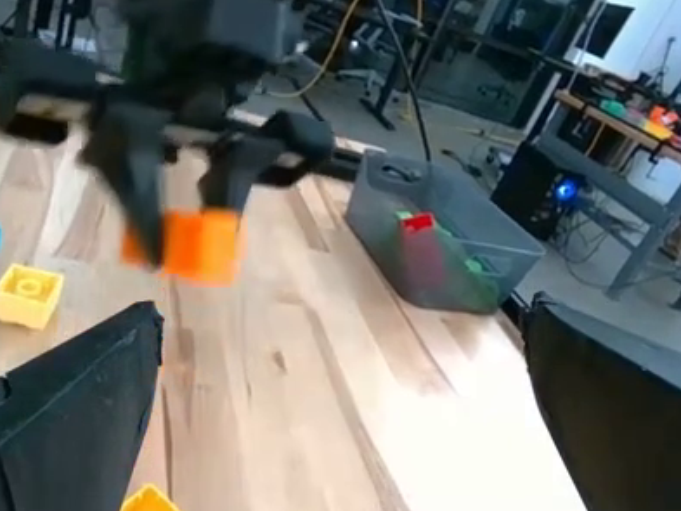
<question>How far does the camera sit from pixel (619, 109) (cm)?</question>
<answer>371.6 cm</answer>
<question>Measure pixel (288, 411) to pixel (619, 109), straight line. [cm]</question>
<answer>395.6 cm</answer>
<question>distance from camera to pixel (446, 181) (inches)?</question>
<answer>27.5 in</answer>
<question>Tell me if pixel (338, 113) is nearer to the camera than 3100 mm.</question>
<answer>no</answer>
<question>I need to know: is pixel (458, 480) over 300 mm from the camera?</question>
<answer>yes</answer>
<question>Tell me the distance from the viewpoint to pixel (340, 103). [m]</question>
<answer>4.773 m</answer>
